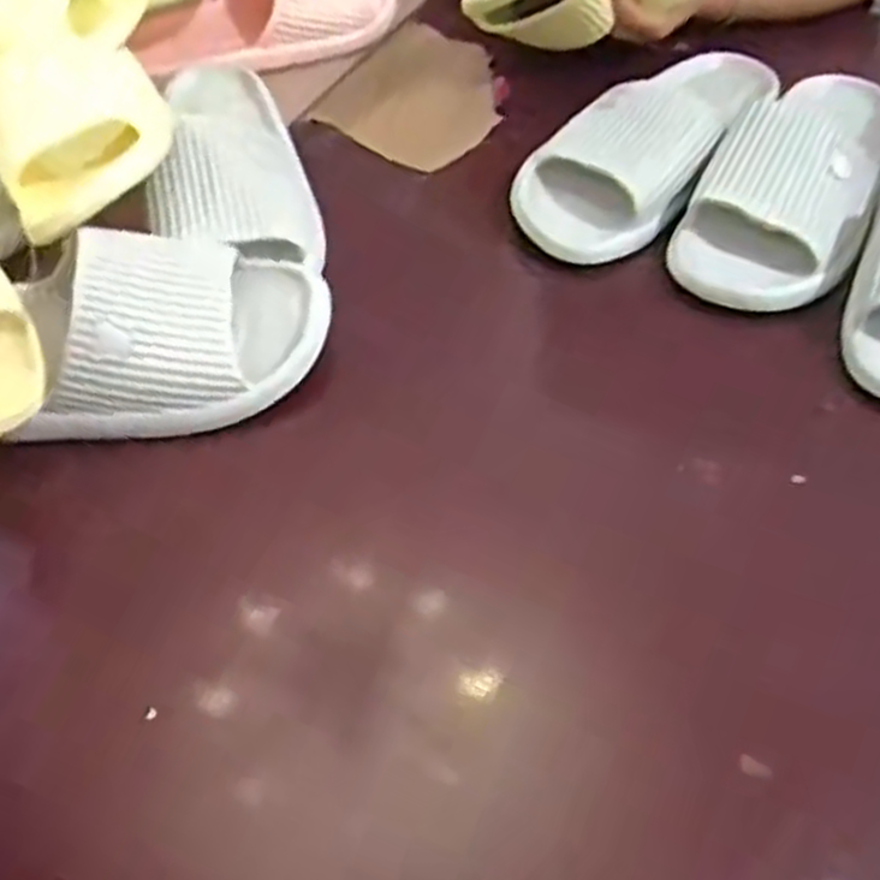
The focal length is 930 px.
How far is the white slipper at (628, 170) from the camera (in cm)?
69.3
